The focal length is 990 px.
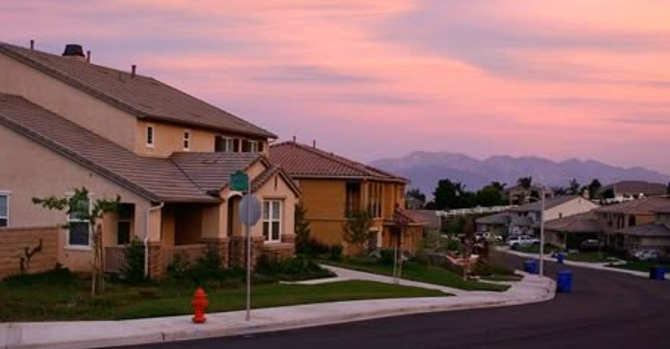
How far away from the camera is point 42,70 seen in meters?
38.1

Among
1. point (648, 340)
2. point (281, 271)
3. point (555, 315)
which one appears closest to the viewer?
point (648, 340)

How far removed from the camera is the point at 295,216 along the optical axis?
44.2 meters

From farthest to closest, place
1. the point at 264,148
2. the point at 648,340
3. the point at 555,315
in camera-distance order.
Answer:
the point at 264,148 > the point at 555,315 > the point at 648,340

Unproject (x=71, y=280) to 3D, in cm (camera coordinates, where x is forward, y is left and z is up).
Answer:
(2820, 751, -302)

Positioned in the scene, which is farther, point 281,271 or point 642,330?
point 281,271

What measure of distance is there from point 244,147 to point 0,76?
1213 centimetres

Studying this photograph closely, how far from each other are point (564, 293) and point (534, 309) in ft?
40.7

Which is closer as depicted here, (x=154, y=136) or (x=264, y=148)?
(x=154, y=136)

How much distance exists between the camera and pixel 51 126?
1355 inches

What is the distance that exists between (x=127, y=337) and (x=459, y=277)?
30173 mm

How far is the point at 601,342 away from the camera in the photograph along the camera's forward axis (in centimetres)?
2245

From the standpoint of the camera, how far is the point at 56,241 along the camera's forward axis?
96.2ft

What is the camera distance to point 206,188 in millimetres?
35646

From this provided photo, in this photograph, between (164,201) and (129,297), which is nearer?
(129,297)

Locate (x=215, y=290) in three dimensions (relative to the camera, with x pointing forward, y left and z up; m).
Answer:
(29.60, 3.60, -3.49)

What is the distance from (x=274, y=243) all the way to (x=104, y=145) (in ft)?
26.1

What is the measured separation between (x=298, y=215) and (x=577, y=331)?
75.3 feet

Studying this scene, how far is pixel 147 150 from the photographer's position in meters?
37.5

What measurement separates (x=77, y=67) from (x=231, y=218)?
10094mm

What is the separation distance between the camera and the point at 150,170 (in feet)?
114

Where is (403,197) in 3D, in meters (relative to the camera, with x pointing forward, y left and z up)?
(70.53, -4.88, -1.65)

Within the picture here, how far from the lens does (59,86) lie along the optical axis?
124 feet
